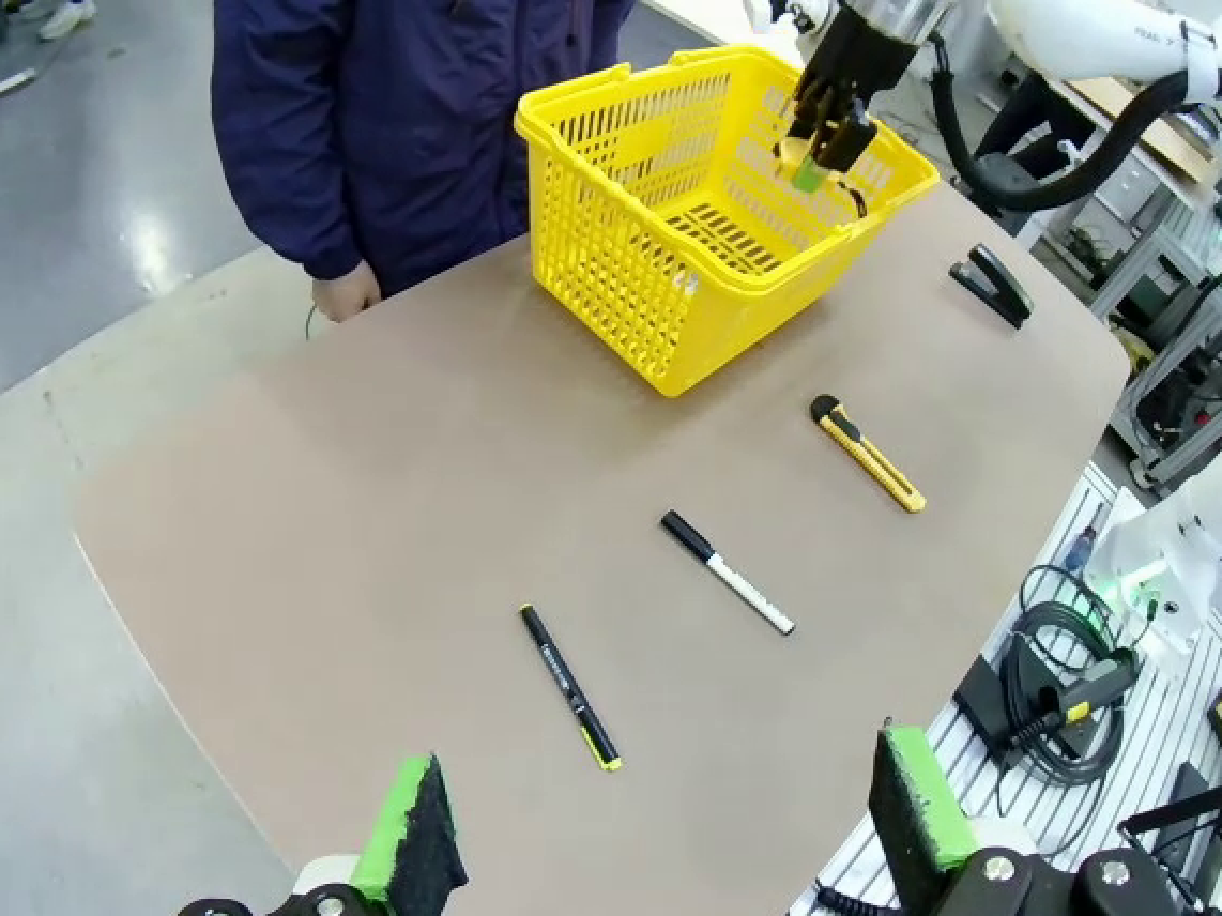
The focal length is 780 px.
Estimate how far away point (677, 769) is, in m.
0.530
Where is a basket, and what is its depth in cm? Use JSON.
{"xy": [670, 240], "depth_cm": 51.2}
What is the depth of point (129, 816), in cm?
113.3
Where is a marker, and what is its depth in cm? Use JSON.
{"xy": [677, 525], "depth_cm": 61.7}
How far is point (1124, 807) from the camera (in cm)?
76.0
